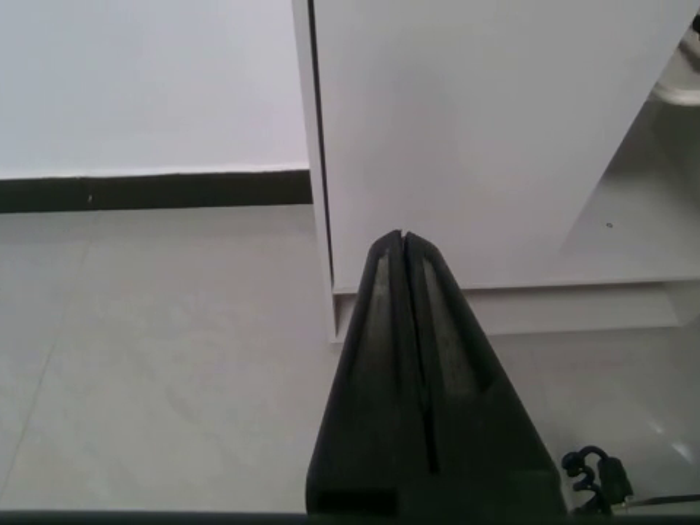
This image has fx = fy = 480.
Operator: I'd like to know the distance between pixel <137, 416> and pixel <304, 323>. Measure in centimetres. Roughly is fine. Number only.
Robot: 22
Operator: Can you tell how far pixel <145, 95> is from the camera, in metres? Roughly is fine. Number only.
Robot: 0.59
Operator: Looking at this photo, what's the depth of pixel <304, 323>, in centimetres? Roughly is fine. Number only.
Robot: 62
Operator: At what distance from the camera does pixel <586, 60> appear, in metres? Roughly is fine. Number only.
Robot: 0.30
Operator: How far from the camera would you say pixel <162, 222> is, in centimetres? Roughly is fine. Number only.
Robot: 71
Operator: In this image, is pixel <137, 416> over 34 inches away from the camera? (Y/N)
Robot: N
